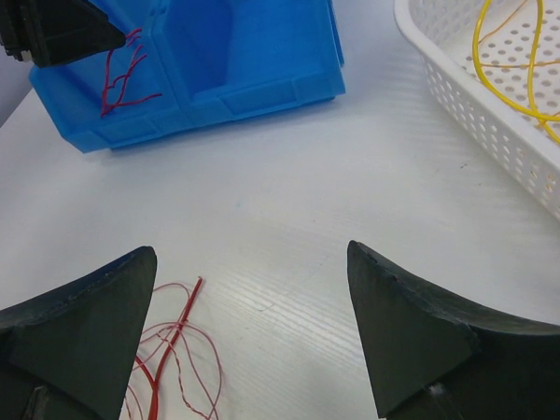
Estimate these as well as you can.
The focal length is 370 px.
Q1. Is the horizontal gap from the white basket at pixel (436, 10) to the right edge bigger than half the image width?
A1. no

Q2. If the camera pans left, does the white basket at pixel (436, 10) leave the frame earlier or later than whatever is at the centre right now?
A2. earlier

